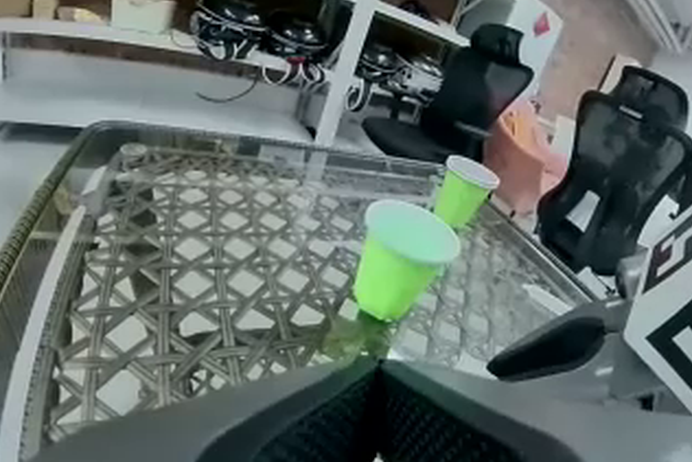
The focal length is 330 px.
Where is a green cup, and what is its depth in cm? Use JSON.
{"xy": [406, 274], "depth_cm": 22.3}
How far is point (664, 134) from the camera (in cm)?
91.2
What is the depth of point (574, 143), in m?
1.320
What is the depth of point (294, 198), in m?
0.395
